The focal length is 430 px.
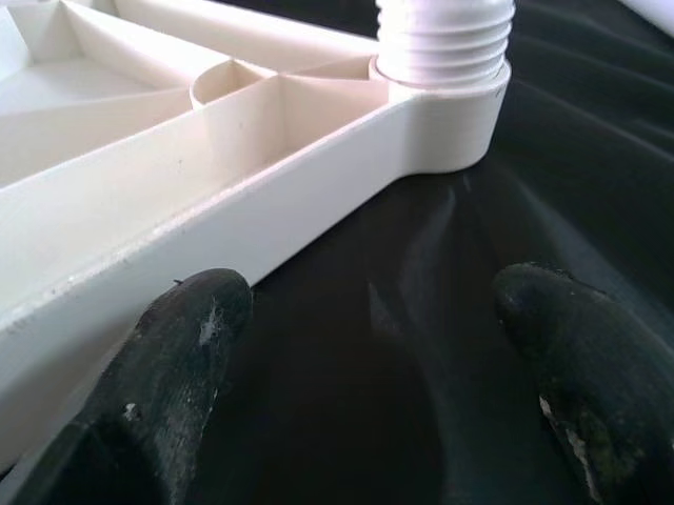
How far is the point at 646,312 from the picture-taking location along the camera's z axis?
0.128m

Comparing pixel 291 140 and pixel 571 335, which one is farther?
pixel 291 140

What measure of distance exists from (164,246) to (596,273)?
0.133 metres

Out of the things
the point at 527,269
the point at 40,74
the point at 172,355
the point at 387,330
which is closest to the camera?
the point at 172,355

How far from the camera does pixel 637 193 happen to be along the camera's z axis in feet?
0.554

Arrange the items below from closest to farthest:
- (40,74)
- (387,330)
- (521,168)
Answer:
(387,330) < (521,168) < (40,74)

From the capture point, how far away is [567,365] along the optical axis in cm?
7.1

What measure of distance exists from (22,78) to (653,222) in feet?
1.132

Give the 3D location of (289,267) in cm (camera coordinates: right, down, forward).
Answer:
(-1.7, 0.7, 14.7)

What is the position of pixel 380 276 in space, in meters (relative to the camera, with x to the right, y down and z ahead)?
(0.015, 0.010, 0.144)

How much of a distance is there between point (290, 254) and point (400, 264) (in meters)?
0.038

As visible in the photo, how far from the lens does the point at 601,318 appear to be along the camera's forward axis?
0.069 metres

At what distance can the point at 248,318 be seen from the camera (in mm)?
93

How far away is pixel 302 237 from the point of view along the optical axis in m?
0.144

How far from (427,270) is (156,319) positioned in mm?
96

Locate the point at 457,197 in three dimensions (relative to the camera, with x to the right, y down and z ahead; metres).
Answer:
(0.049, -0.020, 0.175)

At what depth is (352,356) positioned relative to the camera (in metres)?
0.120

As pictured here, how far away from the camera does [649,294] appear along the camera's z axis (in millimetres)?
133

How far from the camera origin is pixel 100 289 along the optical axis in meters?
0.089

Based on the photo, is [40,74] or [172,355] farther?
[40,74]

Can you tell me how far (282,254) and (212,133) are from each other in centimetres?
5.9

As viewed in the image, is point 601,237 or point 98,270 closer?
point 98,270

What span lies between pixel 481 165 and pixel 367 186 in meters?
0.062
